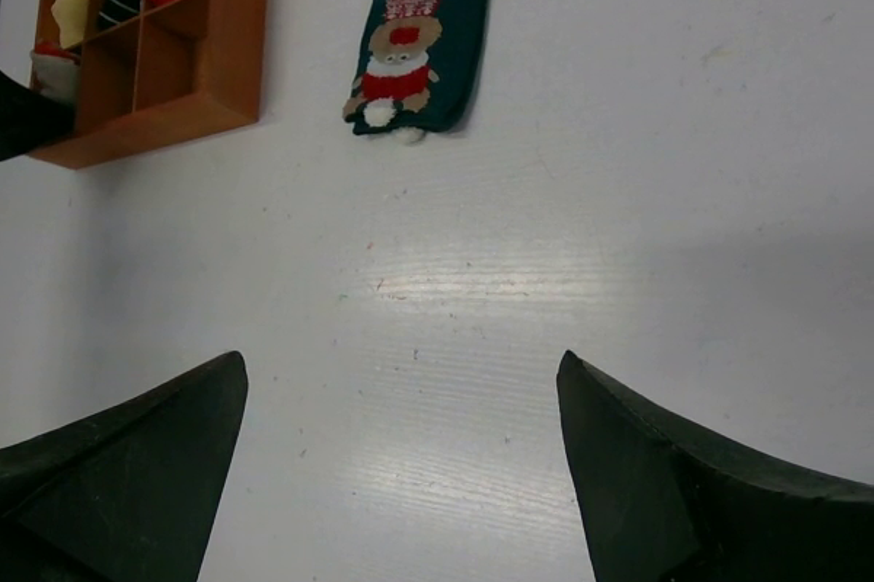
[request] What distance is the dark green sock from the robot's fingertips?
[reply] I estimate 283 mm.
